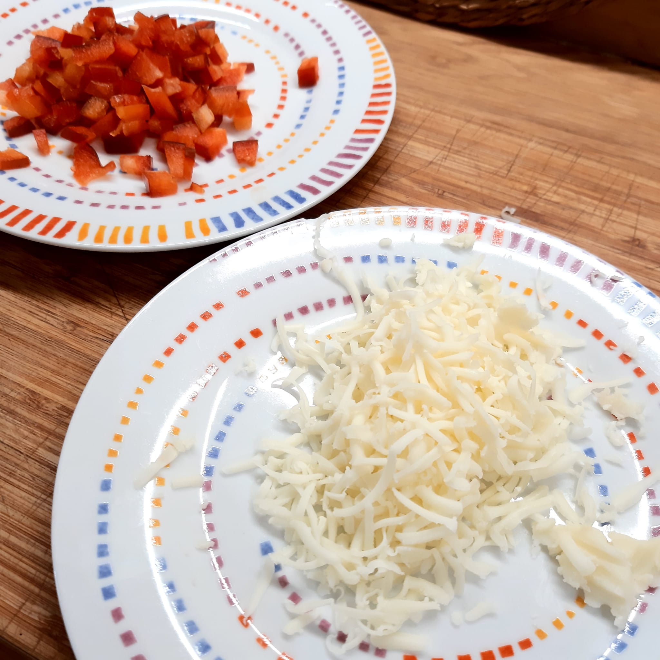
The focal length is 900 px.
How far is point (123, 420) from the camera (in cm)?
28.6
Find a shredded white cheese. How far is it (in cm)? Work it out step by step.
Position in the image: (417, 445)
Edges: (296, 627), (499, 284)
Size in pixels = sqrt((499 - 296)^2 + (627 - 284)^2) = 399 px
Real size: about 12.5 cm
Depth = focal length * real size / size in pixels = 900 * 12.5 / 399 = 28.2 cm
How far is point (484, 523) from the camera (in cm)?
27.7
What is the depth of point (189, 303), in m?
0.315
